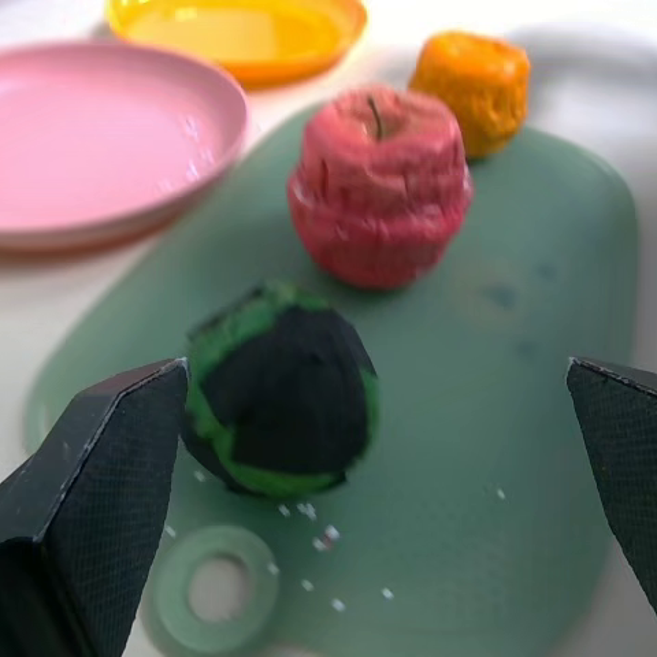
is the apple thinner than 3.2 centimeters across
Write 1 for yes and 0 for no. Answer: 0
